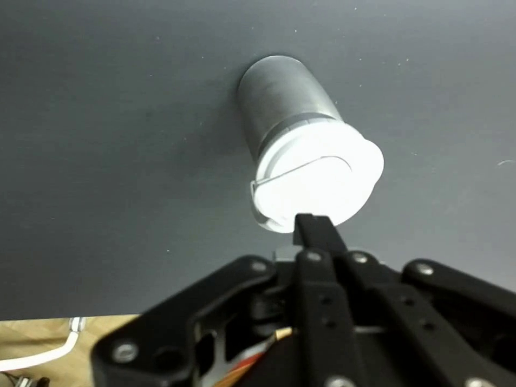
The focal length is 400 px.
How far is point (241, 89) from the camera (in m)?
0.46
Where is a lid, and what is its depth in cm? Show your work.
Location: (319, 172)
Endpoints: (251, 183), (383, 162)
Apparent span = sqrt((383 - 251)^2 + (183 - 162)^2) = 134 px
Real span: about 9.8 cm
Depth = focal length * real span / apparent span = 400 * 9.8 / 134 = 29.3 cm
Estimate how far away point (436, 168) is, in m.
0.57
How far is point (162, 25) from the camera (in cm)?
44.9
